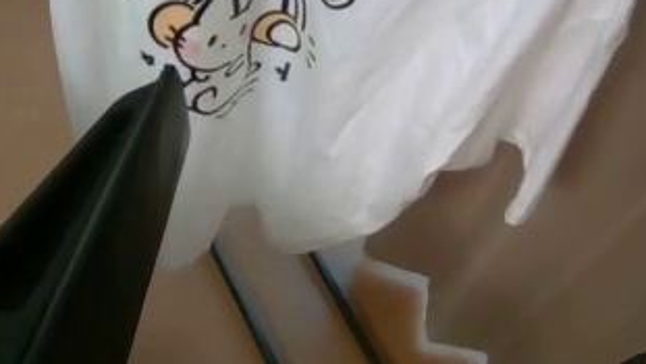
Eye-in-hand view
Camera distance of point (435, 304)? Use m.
Close to 1.175 m.
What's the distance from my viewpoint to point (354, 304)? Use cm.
About 125.3 cm.
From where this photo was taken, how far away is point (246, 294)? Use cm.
Maybe 124.3 cm.
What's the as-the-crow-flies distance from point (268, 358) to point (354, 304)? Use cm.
Estimated: 17.9 cm.
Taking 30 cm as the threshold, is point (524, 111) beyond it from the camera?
yep
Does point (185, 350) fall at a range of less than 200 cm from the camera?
yep
